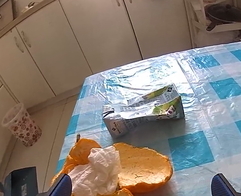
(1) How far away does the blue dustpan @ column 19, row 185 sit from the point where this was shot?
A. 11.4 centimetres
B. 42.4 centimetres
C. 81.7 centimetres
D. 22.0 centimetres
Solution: C
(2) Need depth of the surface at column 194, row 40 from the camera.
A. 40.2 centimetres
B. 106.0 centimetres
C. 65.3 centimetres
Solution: B
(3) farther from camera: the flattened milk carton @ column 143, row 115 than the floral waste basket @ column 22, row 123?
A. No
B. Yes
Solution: A
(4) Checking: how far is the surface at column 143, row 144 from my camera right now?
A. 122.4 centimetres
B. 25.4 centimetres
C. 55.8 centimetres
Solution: B
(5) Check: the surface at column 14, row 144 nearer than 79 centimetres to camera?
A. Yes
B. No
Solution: B
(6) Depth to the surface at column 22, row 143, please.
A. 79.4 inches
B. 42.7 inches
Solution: B
